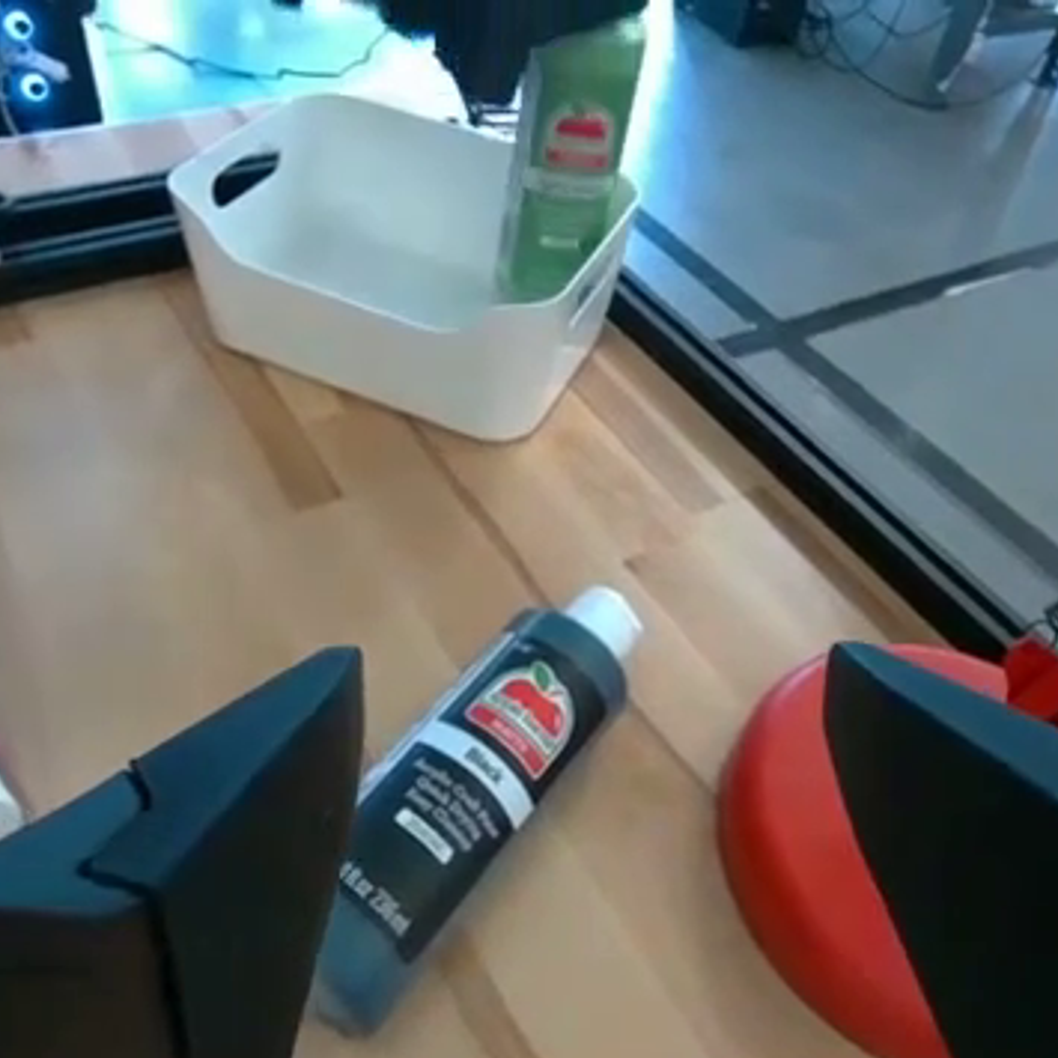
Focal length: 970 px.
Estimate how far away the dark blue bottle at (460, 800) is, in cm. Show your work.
True size ≈ 4.4 cm
Opposite edges: (393, 749), (511, 839)
Apparent size = sqrt((511 - 393)^2 + (839 - 749)^2) = 148 px
Depth = focal length * true size / apparent size = 970 * 4.4 / 148 = 28.8 cm
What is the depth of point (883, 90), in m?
2.993
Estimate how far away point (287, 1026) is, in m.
0.082
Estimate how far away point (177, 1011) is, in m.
0.061
